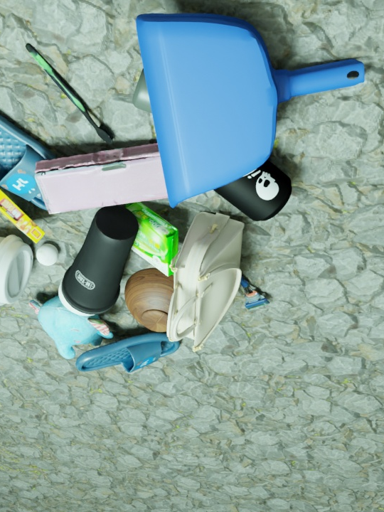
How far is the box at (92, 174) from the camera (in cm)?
99.3
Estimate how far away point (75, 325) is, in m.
1.24
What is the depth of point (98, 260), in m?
1.05
